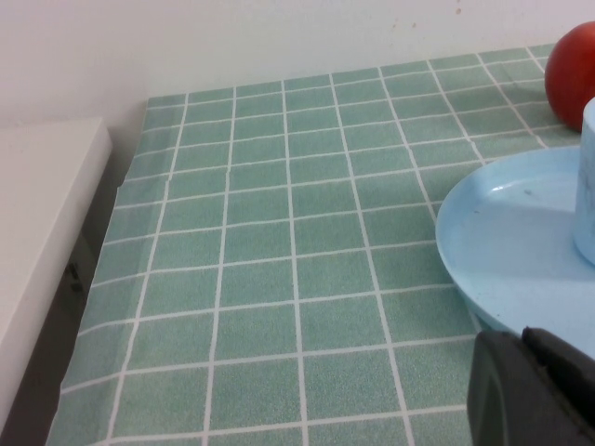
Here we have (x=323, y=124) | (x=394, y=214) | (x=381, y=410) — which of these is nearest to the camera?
(x=381, y=410)

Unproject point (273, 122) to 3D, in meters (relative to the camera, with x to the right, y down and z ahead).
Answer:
(-0.024, -0.100, 0.531)

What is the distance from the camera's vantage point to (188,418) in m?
0.285

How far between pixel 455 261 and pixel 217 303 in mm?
148

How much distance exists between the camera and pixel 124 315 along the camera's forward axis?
35.0 centimetres

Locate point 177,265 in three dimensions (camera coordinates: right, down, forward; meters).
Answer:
(-0.083, 0.025, 0.382)

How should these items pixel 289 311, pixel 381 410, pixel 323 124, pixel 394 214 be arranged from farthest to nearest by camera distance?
pixel 323 124 → pixel 394 214 → pixel 289 311 → pixel 381 410

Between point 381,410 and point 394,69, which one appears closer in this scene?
point 381,410

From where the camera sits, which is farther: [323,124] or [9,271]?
[323,124]

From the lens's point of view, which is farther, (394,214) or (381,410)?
(394,214)

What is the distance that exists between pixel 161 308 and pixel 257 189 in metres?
0.136

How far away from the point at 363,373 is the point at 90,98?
0.446 m

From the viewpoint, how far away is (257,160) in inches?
18.92

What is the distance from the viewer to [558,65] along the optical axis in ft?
1.451

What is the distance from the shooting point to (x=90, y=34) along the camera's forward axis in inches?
21.87

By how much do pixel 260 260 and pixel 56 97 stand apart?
35.1cm

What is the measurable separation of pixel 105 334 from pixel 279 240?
12.7 cm

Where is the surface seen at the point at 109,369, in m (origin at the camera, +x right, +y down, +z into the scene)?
(-0.106, 0.078, 0.316)

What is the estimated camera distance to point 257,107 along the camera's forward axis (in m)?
0.558

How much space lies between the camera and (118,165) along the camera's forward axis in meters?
0.629

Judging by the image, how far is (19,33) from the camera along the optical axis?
0.550 meters

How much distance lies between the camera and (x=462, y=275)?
1.096 feet

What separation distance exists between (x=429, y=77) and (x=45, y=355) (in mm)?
422
